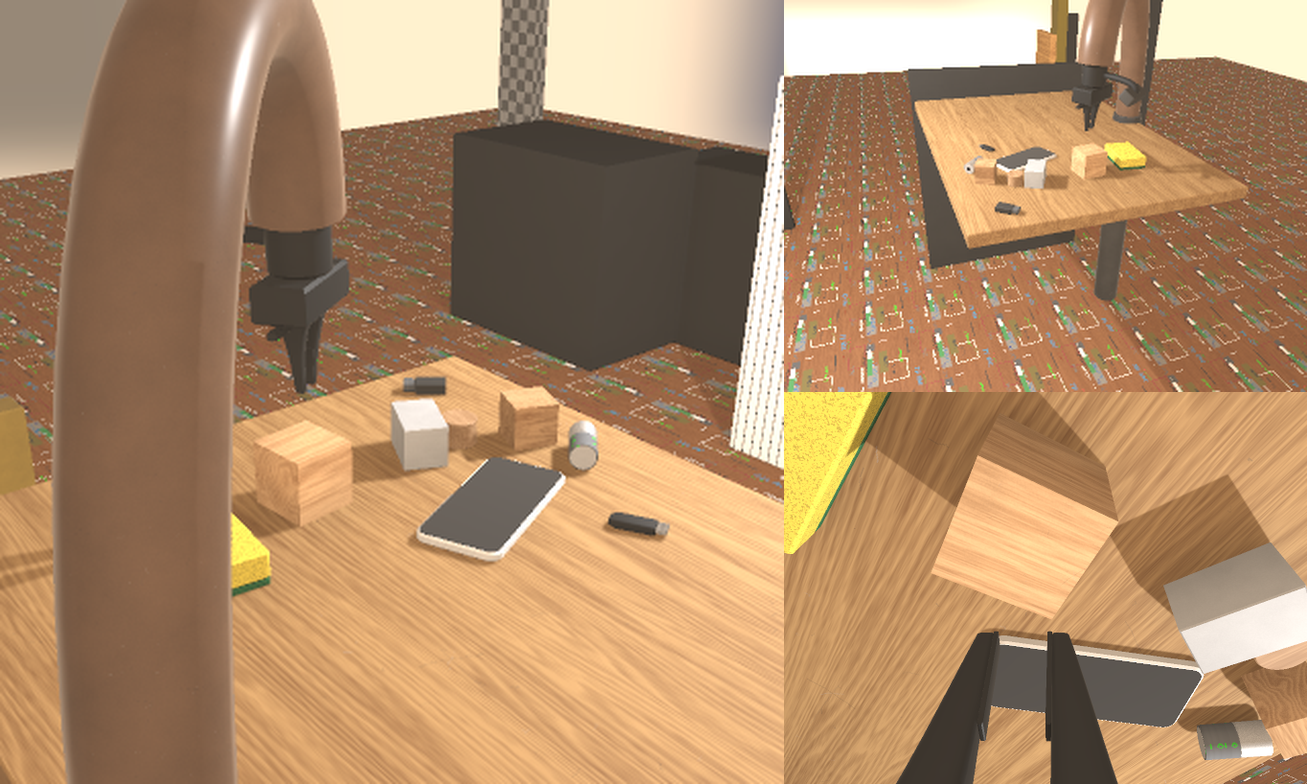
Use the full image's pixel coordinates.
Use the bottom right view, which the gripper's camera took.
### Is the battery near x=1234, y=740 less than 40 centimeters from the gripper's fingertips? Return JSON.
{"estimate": true}

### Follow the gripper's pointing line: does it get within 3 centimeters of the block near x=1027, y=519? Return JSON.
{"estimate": true}

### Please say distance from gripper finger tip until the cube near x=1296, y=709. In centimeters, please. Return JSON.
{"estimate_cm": 22.1}

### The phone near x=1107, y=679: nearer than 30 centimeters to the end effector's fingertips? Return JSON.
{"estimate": true}

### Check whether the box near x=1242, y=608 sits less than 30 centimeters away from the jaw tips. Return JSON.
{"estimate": true}

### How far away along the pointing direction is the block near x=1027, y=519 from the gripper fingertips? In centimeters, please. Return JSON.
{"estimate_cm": 4.7}

